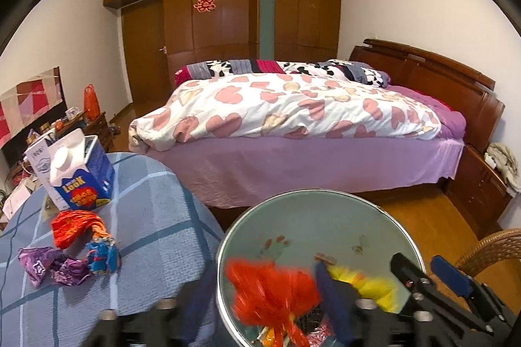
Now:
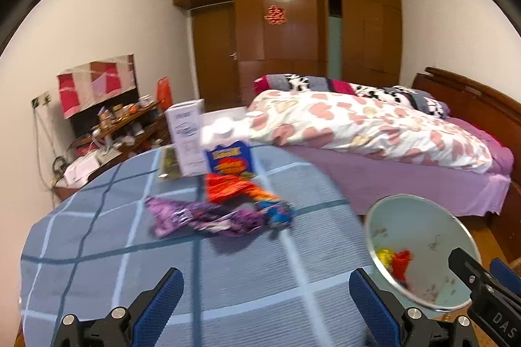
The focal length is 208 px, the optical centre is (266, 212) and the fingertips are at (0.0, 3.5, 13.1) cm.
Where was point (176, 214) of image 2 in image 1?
[34, 266]
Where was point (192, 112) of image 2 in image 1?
[43, 147]
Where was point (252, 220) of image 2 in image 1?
[78, 269]
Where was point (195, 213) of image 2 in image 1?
[45, 263]
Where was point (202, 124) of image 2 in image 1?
[51, 158]
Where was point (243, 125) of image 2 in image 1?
[79, 150]
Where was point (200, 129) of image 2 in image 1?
[50, 164]
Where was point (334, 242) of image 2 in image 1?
[156, 291]
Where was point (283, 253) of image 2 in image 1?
[107, 307]
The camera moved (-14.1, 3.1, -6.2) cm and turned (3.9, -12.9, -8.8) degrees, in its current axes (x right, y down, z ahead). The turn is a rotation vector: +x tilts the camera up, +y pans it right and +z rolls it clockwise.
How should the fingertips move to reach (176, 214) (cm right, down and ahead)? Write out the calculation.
Same point in image 1: (34, 266)
Lens distortion: too large to triangulate
Depth by eye ≈ 23.3 cm
Right of the camera ≈ -10.7 cm
Down from the camera ≈ 0.2 cm
Offset = (right, down, depth) − fingertips = (-10.7, 0.2, 23.3) − (0.0, 3.5, 13.1) = (-10.7, -3.3, 10.2) cm
If I closed now, would that point be between the fingertips? no
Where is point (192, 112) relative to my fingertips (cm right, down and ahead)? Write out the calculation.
Same point in image 1: (43, 147)
Lens distortion: too large to triangulate
Depth by eye ≈ 27.6 cm
Right of the camera ≈ -11.2 cm
Down from the camera ≈ -15.3 cm
Offset = (right, down, depth) − fingertips = (-11.2, -15.3, 27.6) − (0.0, 3.5, 13.1) = (-11.2, -18.8, 14.5) cm
If I closed now, would that point be between the fingertips? no
